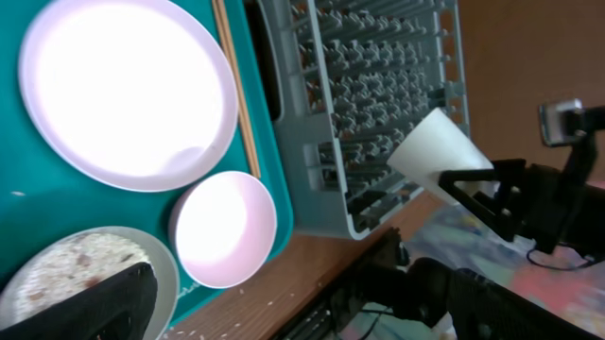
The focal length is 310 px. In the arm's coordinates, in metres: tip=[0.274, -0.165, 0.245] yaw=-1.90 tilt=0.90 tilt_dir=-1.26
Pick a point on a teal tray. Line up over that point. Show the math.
Teal tray: pixel (68, 204)
Where the gripper would land: (102, 212)
Gap right in the image ~ -0.024 m
Gap up in the image ~ 0.009 m
Image right, in the arm's axes = (cos(yaw), sin(yaw)) = (cos(-1.90), sin(-1.90)) = (-0.323, -0.946)
Image up, in the arm's axes = (-sin(yaw), cos(yaw)) = (0.946, -0.323)
Move = gap right * image right + gap up * image up = -0.024 * (-0.323, -0.946) + 0.009 * (0.946, -0.323) = (0.016, 0.020) m
New position = tip + move = (0.274, -0.165) + (0.016, 0.020) = (0.290, -0.145) m
Length of the move = sqrt(0.016**2 + 0.020**2) = 0.026 m
Lined up before moving (within 0.02 m)? 0.026 >= 0.02, so no
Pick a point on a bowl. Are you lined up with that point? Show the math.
Bowl: pixel (223, 220)
Where the gripper would land: (102, 212)
Gap right in the image ~ 0.121 m
Gap up in the image ~ -0.016 m
Image right, in the arm's axes = (cos(yaw), sin(yaw)) = (cos(-1.90), sin(-1.90)) = (-0.323, -0.946)
Image up, in the arm's axes = (-sin(yaw), cos(yaw)) = (0.946, -0.323)
Move = gap right * image right + gap up * image up = 0.121 * (-0.323, -0.946) + (-0.016) * (0.946, -0.323) = (-0.054, -0.109) m
New position = tip + move = (0.274, -0.165) + (-0.054, -0.109) = (0.220, -0.274) m
Length of the move = sqrt((-0.054)**2 + (-0.109)**2) = 0.122 m
Lined up (within 0.02 m)? 0.122 >= 0.02, so no
